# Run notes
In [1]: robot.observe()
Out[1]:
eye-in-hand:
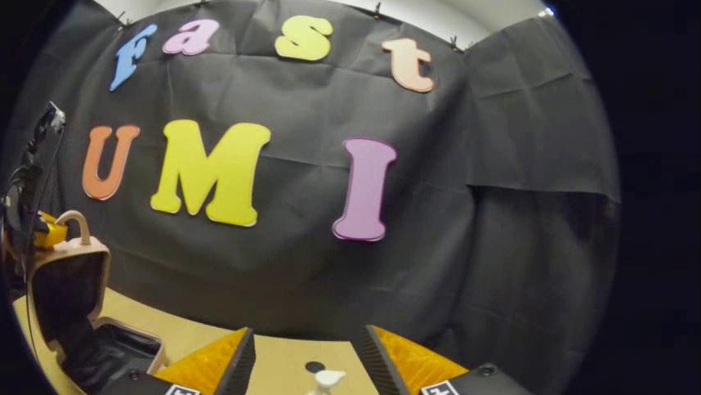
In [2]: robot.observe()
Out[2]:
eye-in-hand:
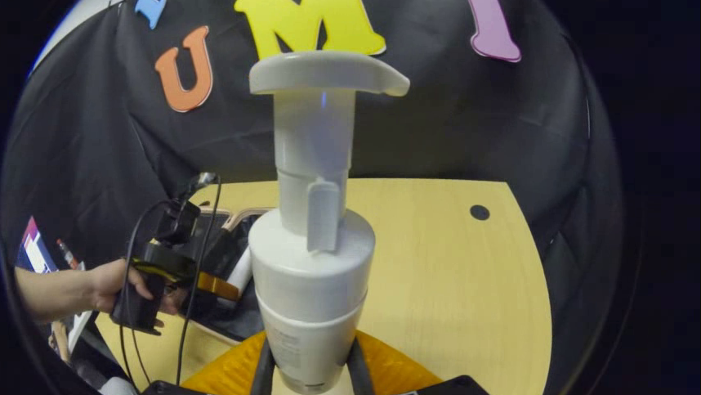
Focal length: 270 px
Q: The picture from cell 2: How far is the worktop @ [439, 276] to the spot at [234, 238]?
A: 0.440 m
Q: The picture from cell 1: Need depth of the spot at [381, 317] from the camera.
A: 0.828 m
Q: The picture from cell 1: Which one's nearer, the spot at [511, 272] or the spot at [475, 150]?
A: the spot at [511, 272]
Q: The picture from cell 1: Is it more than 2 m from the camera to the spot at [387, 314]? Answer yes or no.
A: no
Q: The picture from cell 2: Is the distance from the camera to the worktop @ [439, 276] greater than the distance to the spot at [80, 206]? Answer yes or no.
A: no
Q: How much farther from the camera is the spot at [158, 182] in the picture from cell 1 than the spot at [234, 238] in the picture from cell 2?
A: 0.162 m
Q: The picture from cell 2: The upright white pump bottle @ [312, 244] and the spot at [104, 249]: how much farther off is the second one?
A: 0.727 m
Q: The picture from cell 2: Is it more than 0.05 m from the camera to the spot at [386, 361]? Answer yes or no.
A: yes
